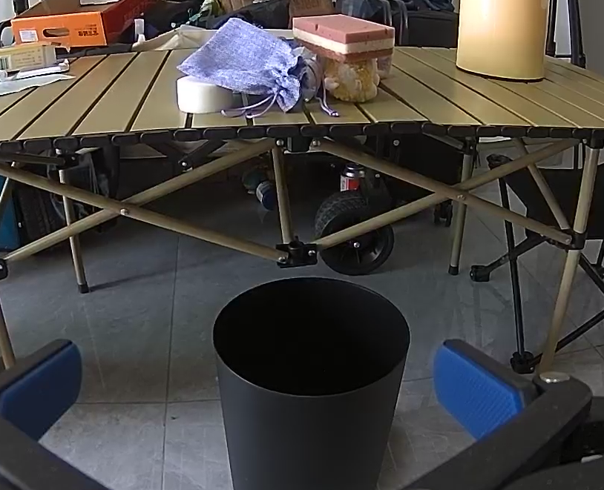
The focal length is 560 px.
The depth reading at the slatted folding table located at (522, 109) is 60.5 centimetres.
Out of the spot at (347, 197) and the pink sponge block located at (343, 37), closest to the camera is the pink sponge block located at (343, 37).
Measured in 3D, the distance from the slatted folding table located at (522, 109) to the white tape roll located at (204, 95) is 36.6 centimetres.
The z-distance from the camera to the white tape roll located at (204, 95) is 55.3 centimetres.
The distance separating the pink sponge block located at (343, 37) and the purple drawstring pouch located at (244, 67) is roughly 11.2 centimetres.
